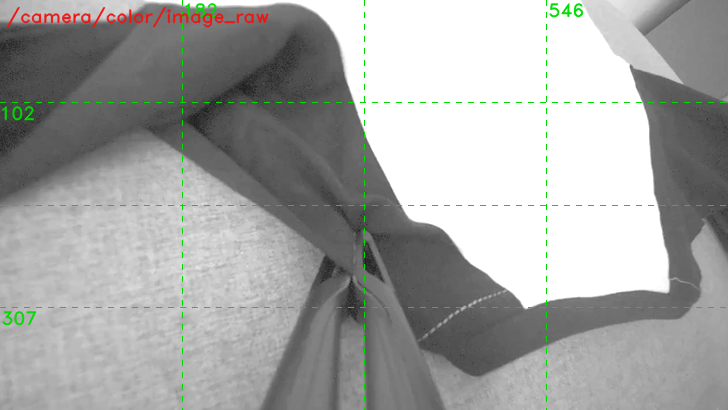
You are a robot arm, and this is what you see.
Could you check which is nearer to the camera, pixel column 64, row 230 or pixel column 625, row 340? Pixel column 64, row 230.
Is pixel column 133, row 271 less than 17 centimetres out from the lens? Yes.
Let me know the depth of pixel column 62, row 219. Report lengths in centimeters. 7.1 centimetres.
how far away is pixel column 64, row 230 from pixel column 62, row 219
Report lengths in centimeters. 0.3 centimetres.
